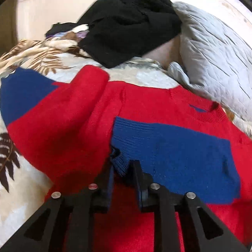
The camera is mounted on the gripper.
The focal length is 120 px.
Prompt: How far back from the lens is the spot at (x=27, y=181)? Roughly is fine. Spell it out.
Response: nine centimetres

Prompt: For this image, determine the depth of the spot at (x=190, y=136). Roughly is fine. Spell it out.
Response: sixteen centimetres

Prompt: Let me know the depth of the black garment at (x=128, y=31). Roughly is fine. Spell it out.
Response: twenty-seven centimetres

